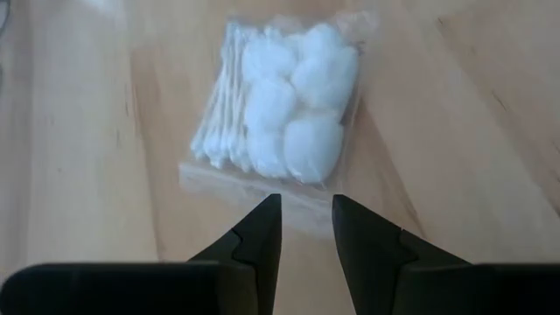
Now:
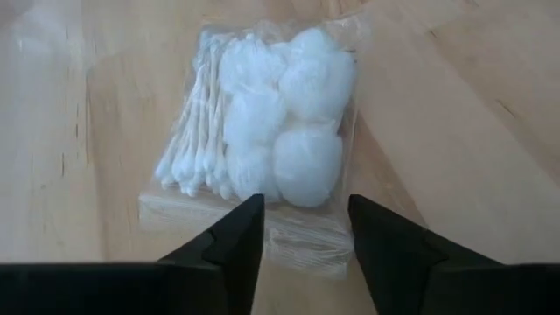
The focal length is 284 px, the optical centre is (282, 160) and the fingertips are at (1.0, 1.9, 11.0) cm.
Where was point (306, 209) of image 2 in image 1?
[310, 184]
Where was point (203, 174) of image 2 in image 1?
[228, 152]
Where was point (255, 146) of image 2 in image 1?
[269, 132]
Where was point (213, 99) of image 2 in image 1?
[236, 87]
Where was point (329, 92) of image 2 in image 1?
[334, 85]
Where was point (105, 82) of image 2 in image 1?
[147, 64]
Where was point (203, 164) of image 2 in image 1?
[227, 144]
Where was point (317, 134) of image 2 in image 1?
[321, 123]
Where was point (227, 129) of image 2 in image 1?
[246, 115]
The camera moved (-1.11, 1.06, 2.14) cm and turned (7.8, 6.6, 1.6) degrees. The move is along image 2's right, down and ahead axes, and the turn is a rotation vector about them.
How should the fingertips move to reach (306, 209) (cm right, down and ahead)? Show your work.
Same point in image 1: (310, 184)
Lens distortion: small
With the camera's turn undone = (310, 184) rotated by (-7.8, -6.6, -1.6) degrees = (279, 223)
Disparity in x = 279 - 306 = -27 px
Pixels from centre = 279 - 282 = -3 px
Depth = (focal length * move right - pixels from centre * move ahead) / disparity = (284 * (-1.11) - (-3) * 2.14) / (-27) = (-315.24 - (-6.42)) / (-27) = -308.82 / (-27) = 11.4 cm
Right of the camera = (x - centre x) * depth / focal length = (306 - 282) * 11.4 / 284 = 1.0 cm
Down from the camera = (y - centre y) * depth / focal length = (209 - 160) * 11.4 / 284 = 2.0 cm
From the fingertips = (right, down, depth) - fingertips = (1.0, 2.0, 11.4) - (1.0, 1.9, 11.0) = (0.0, 0.1, 0.4) cm
Would the fingertips close on that exact spot? yes
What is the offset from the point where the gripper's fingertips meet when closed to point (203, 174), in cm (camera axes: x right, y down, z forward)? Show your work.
Same point in image 1: (228, 152)
Lens distortion: small
With the camera's turn undone = (228, 152) rotated by (-7.8, -6.6, -1.6) degrees = (193, 193)
Disparity in y = 193 - 174 = 19 px
Pixels from centre = 193 - 160 = 33 px
Depth = (focal length * move down - pixels from centre * move ahead) / disparity = (284 * 1.06 - 33 * 2.14) / 19 = (301.04 - 70.62) / 19 = 230.42 / 19 = 12.1 cm
Right of the camera = (x - centre x) * depth / focal length = (203 - 282) * 12.1 / 284 = -3.4 cm
Down from the camera = (y - centre y) * depth / focal length = (174 - 160) * 12.1 / 284 = 0.6 cm
From the fingertips = (right, down, depth) - fingertips = (-3.4, 0.6, 12.1) - (1.0, 1.9, 11.0) = (-4.4, -1.3, 1.1) cm
Would the fingertips close on that exact spot? maybe
